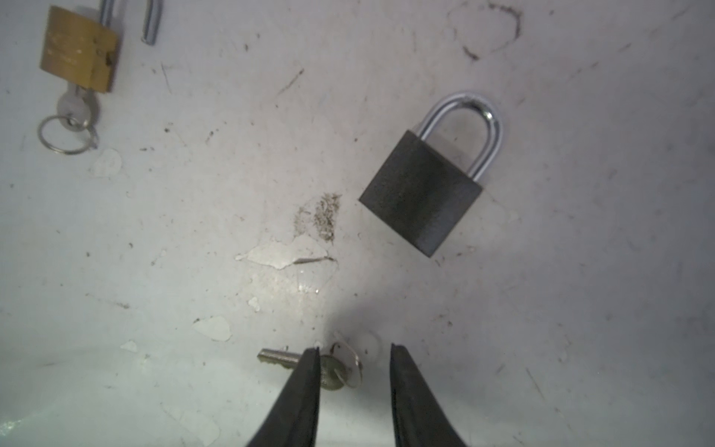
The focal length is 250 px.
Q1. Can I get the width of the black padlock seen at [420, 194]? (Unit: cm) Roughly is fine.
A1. 3cm wide.

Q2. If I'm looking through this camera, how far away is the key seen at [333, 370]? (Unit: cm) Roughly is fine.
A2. About 10cm.

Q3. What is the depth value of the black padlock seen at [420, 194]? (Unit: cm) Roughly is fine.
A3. Its depth is about 8cm.

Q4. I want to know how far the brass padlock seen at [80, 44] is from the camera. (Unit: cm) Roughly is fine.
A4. 10cm or so.

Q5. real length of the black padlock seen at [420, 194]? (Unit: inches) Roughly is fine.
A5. It comes to about 2in.

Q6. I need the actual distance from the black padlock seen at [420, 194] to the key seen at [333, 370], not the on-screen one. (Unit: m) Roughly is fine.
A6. 0.08m or so.

